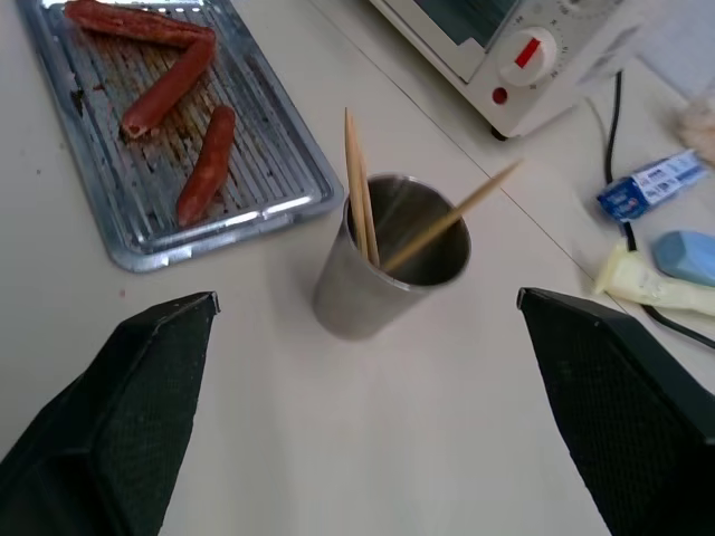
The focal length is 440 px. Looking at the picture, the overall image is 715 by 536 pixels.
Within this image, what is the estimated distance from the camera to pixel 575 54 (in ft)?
0.996

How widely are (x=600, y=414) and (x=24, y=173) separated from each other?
293 mm

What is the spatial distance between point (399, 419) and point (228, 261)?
0.133m

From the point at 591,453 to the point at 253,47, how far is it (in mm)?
362

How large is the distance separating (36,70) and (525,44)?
32.9 cm

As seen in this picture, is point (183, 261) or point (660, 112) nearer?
point (183, 261)

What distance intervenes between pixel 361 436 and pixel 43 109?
27.2 centimetres

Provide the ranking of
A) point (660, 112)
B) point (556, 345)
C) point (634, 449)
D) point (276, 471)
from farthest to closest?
point (660, 112) → point (276, 471) → point (556, 345) → point (634, 449)

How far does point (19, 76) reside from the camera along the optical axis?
0.273 metres

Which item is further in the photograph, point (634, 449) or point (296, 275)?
point (296, 275)

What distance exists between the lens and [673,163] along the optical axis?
1.352 feet

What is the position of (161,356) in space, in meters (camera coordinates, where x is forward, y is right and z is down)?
(0.073, -0.032, 0.015)

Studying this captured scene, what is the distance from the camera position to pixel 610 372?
70 mm

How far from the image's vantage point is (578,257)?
0.363m

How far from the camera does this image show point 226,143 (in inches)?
10.99

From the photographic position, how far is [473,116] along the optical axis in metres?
0.410

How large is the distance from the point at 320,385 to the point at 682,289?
31.3 cm

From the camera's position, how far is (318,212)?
0.952ft

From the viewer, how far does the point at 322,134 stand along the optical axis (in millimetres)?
336

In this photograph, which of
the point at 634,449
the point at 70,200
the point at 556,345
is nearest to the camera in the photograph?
the point at 634,449

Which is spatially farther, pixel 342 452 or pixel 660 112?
pixel 660 112

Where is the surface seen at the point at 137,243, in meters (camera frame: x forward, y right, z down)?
(0.242, -0.118, -0.013)

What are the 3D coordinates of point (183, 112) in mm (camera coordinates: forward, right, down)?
(297, -114, -105)
